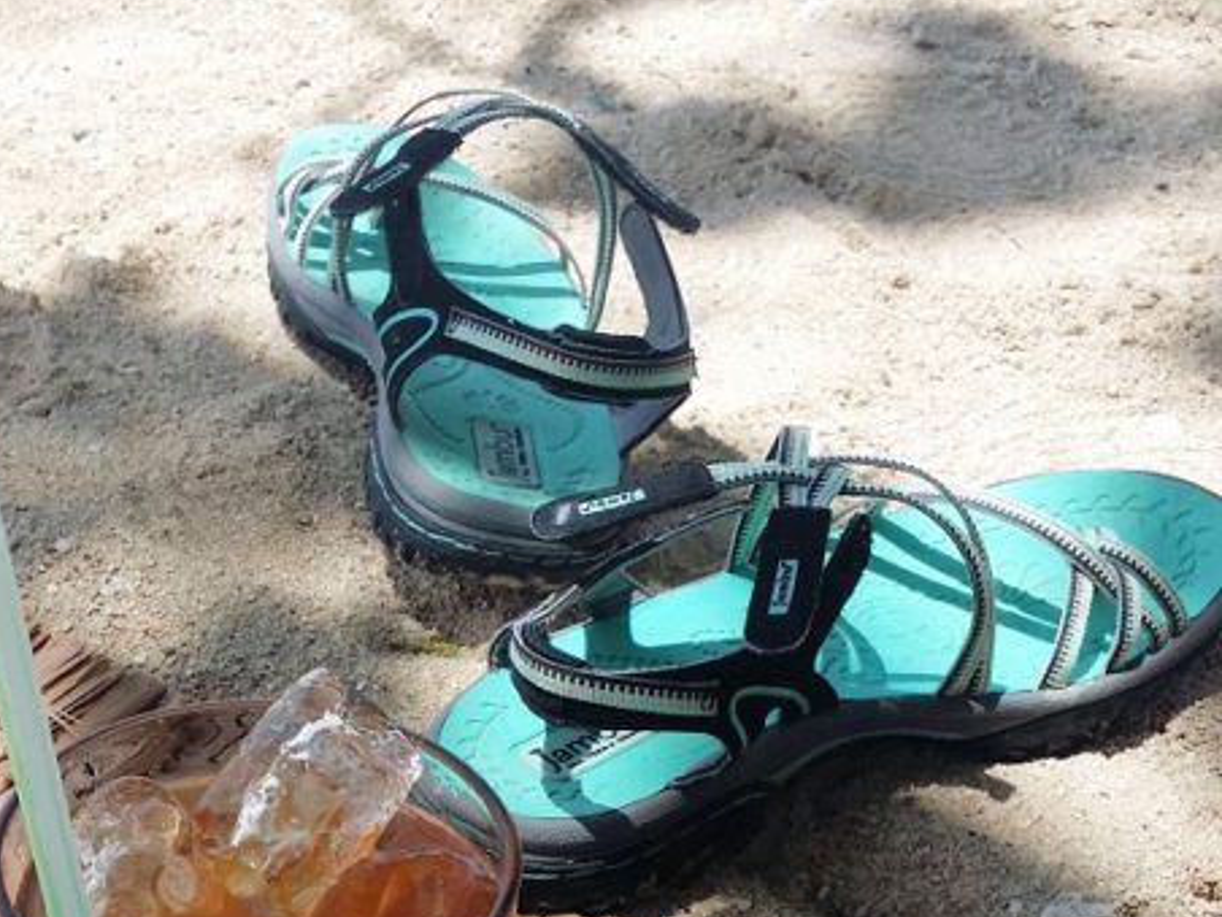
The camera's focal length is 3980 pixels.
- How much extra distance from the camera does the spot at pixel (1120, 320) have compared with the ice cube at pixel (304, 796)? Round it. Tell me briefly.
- 0.62 m, approximately.
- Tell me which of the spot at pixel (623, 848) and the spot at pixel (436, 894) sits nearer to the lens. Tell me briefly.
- I'd say the spot at pixel (436, 894).
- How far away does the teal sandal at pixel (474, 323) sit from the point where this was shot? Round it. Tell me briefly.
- Roughly 1.16 m from the viewpoint.
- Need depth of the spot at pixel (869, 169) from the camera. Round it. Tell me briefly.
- Its depth is about 1.36 m.
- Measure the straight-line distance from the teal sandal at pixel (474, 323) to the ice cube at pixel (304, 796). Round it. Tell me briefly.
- Estimated: 0.54 m.
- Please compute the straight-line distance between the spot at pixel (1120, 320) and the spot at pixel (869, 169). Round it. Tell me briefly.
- About 0.14 m apart.
